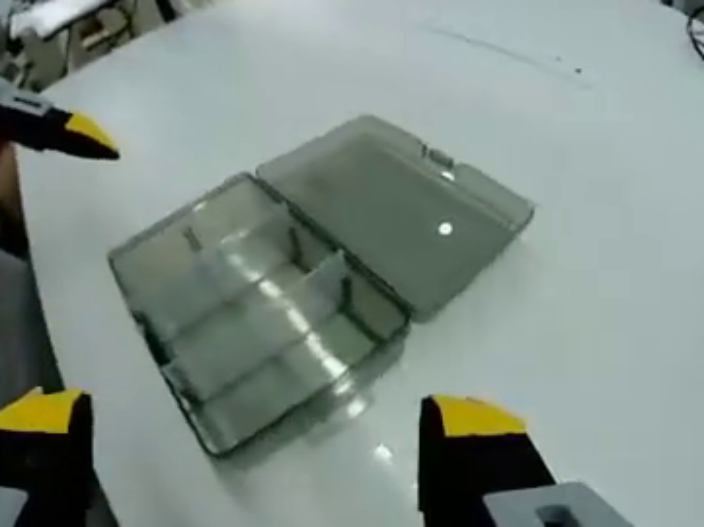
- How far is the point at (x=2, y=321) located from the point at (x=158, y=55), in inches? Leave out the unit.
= 20.3
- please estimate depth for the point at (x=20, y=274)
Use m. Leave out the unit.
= 0.283
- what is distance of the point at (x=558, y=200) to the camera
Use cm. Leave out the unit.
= 29.4
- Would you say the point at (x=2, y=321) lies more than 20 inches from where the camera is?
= no
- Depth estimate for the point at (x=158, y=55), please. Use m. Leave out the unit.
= 0.562
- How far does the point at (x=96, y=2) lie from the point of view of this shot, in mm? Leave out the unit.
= 581
